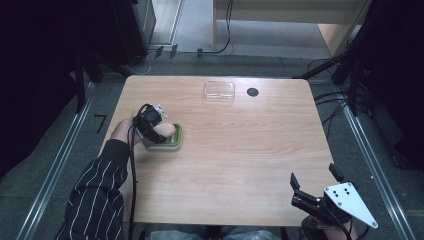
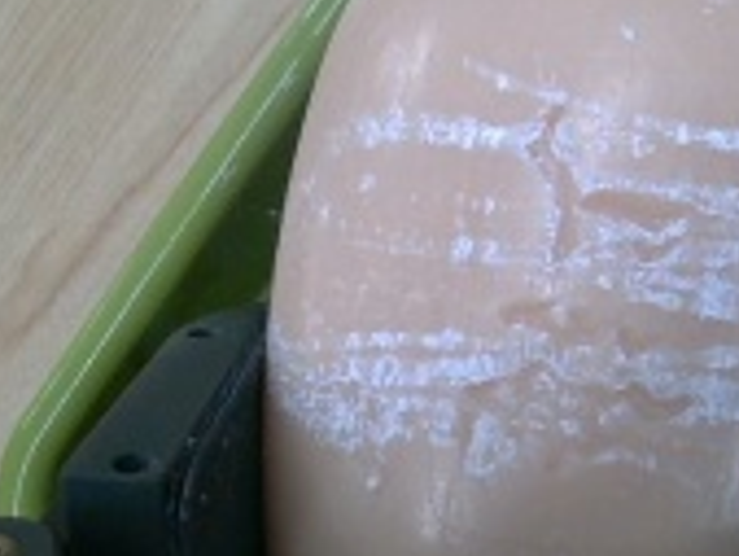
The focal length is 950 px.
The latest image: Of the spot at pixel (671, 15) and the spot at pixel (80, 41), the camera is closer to the spot at pixel (671, 15).
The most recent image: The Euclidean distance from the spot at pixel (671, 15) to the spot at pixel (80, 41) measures 0.115 metres.
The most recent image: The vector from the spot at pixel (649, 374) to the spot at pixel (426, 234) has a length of 0.021 metres.
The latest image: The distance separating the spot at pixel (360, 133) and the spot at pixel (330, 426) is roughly 0.024 metres.
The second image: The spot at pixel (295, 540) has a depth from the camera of 0.083 metres.
